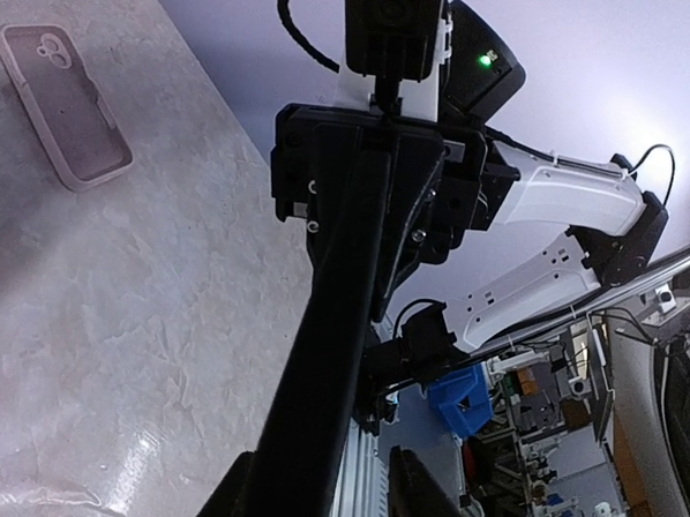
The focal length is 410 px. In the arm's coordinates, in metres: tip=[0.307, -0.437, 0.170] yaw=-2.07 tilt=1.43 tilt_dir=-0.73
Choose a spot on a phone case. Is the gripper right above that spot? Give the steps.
Phone case: pixel (79, 132)
Spot straight below the gripper: (54, 498)
Gap right in the picture: about -0.103 m, ignoring height (the point only appears right of the landing spot because of the viewpoint)
Gap up in the picture: about 0.224 m
Picture right, in the arm's axes = (cos(yaw), sin(yaw)) = (cos(-2.07), sin(-2.07)) = (-0.479, -0.878)
Picture up, in the arm's axes = (-sin(yaw), cos(yaw)) = (0.878, -0.479)
Move = gap right * picture right + gap up * picture up = -0.103 * (-0.479, -0.878) + 0.224 * (0.878, -0.479) = (0.246, -0.017) m
New position = tip + move = (0.307, -0.437) + (0.246, -0.017) = (0.553, -0.454) m
Length of the move = sqrt(0.246^2 + (-0.017)^2) = 0.247 m
Lined up (within 0.02 m)? 0.247 >= 0.02, so no
